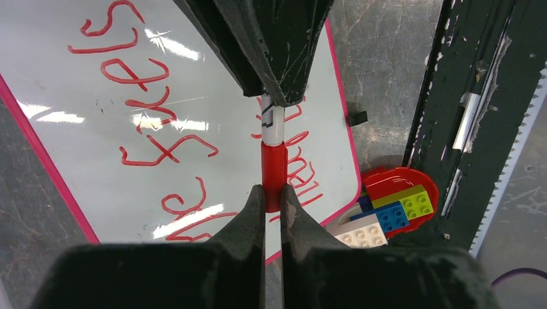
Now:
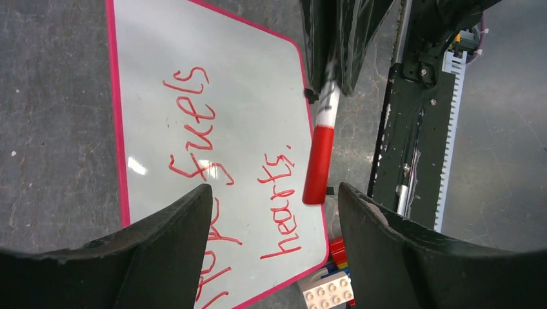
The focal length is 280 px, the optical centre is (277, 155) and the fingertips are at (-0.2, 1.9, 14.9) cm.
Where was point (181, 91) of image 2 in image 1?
[103, 52]
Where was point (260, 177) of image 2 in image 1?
[255, 131]
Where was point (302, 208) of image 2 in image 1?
[321, 150]
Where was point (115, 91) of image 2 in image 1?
[2, 89]
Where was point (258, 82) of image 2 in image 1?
out of view
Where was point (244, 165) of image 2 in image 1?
[228, 125]
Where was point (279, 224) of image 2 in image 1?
[291, 178]
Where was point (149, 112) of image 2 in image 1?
[67, 101]
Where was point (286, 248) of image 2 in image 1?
[303, 201]
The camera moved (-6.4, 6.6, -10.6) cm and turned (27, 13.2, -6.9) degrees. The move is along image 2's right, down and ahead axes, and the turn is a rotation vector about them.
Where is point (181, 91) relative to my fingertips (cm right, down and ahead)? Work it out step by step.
Same point in image 1: (103, 52)
Lens distortion: small
Corrected for the turn = (103, 52) rotated by (-27, -13.2, 6.9) degrees = (25, 157)
Disparity in x = 25 − 181 = -156 px
Pixels from centre = 25 − 277 = -252 px
Depth = (focal length × move right − pixels from centre × move ahead) ÷ disparity = (280 × (-6.4) − (-252) × (-10.6)) ÷ (-156) = (-1792 − 2671.2) ÷ (-156) = -4463.2 ÷ (-156) = 28.6 cm
Right of the camera = (x − centre x) × depth ÷ focal length = (181 − 277) × 28.6 ÷ 280 = -9.8 cm
Down from the camera = (y − centre y) × depth ÷ focal length = (91 − 155) × 28.6 ÷ 280 = -6.5 cm
From the fingertips = (right, down, depth) − fingertips = (-9.8, -6.5, 28.6) − (-0.2, 1.9, 14.9) = (-9.6, -8.4, 13.7) cm
Would the fingertips close on that exact spot? no
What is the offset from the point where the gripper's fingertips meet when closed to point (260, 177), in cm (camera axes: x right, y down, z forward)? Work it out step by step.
Same point in image 1: (255, 131)
Lens distortion: small
Corrected for the turn = (255, 131) rotated by (-27, -13.2, 6.9) degrees = (177, 264)
Disparity in y = 264 − 177 = 87 px
Pixels from centre = 264 − 155 = 109 px
Depth = (focal length × move down − pixels from centre × move ahead) ÷ disparity = (280 × 6.6 − 109 × (-10.6)) ÷ 87 = (1848 − (-1155.4)) ÷ 87 = 3003.4 ÷ 87 = 34.5 cm
Right of the camera = (x − centre x) × depth ÷ focal length = (260 − 277) × 34.5 ÷ 280 = -2.1 cm
Down from the camera = (y − centre y) × depth ÷ focal length = (177 − 155) × 34.5 ÷ 280 = 2.7 cm
From the fingertips = (right, down, depth) − fingertips = (-2.1, 2.7, 34.5) − (-0.2, 1.9, 14.9) = (-1.9, 0.8, 19.6) cm
Would the fingertips close on that exact spot? no
